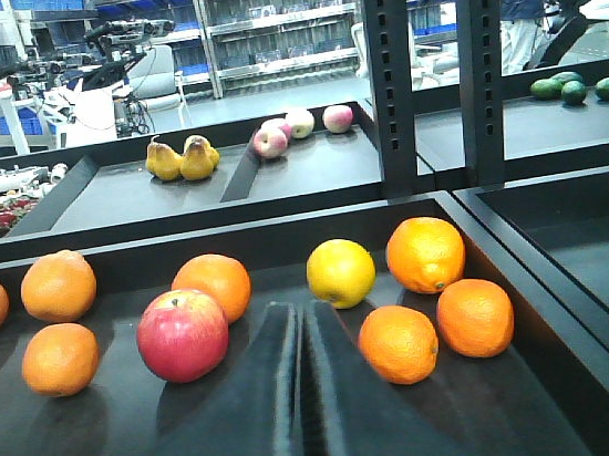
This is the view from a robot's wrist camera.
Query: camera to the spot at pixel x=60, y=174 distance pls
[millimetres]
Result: around 1457 mm
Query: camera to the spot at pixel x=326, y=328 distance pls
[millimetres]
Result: around 105 mm
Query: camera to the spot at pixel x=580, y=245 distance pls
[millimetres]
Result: around 746 mm
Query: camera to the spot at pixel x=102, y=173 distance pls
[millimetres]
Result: around 1515 mm
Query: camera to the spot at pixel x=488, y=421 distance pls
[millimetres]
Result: around 483 mm
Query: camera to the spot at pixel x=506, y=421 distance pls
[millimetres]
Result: around 480 mm
